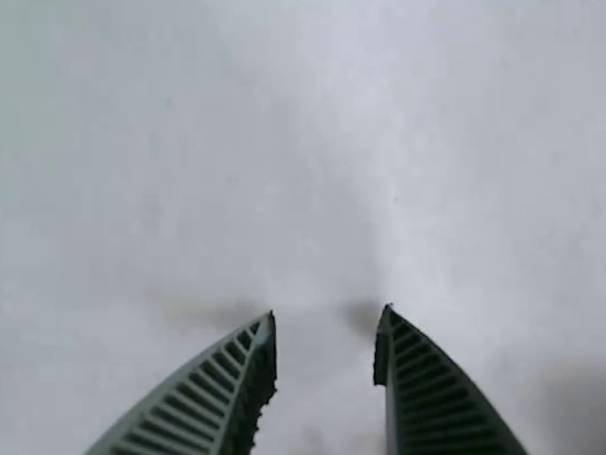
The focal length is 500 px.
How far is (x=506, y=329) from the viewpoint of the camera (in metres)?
0.146

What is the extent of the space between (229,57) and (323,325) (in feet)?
0.247

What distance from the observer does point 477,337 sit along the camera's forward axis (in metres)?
0.146

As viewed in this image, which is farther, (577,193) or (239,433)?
(577,193)

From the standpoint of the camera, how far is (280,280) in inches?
5.41

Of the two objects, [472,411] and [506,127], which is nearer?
[472,411]

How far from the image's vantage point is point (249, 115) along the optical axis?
0.422 ft

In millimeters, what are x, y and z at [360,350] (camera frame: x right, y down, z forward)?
(17, 36, 144)

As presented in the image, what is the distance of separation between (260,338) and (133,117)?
0.063 metres

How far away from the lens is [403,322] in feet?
0.378

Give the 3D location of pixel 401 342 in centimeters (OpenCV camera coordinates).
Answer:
(2.2, 2.5, 11.0)

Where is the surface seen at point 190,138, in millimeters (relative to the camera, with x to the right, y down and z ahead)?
(-29, -23, 128)

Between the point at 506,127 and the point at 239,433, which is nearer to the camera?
the point at 239,433

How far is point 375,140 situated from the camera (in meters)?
0.133

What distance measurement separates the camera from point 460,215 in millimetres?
138

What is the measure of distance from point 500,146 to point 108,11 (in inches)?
4.13

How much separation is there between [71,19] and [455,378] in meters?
0.119

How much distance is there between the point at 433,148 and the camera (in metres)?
0.134

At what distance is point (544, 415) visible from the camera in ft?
0.497

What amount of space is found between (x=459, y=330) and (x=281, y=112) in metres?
0.080

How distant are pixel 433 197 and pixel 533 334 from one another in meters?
0.052
